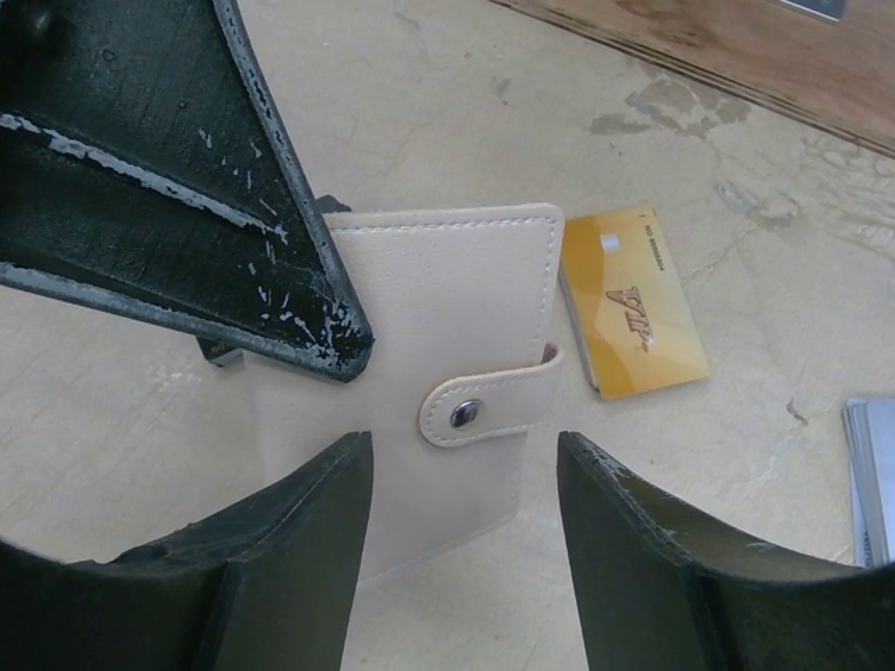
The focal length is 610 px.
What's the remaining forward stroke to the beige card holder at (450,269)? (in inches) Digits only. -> 1.0
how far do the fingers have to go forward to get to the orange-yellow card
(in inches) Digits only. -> 5.1
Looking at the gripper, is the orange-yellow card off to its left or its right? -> right
